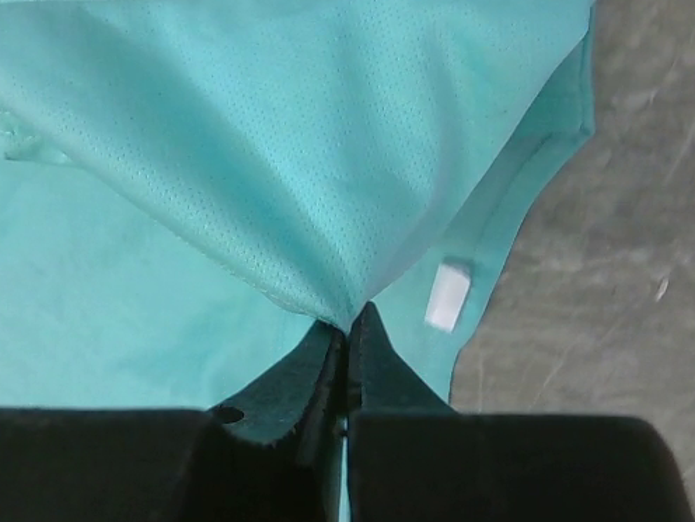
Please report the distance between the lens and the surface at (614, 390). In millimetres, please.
The distance between the lens and the surface at (614, 390) is 254 millimetres.
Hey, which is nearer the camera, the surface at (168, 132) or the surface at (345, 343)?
Comparing the surface at (168, 132) with the surface at (345, 343), the nearer to the camera is the surface at (345, 343).
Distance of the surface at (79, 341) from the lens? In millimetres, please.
The surface at (79, 341) sits 264 millimetres from the camera.
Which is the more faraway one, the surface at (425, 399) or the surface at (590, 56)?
As for the surface at (425, 399) and the surface at (590, 56), the farther away is the surface at (590, 56).
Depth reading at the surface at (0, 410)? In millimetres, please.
In camera coordinates, the surface at (0, 410) has a depth of 36 millimetres.
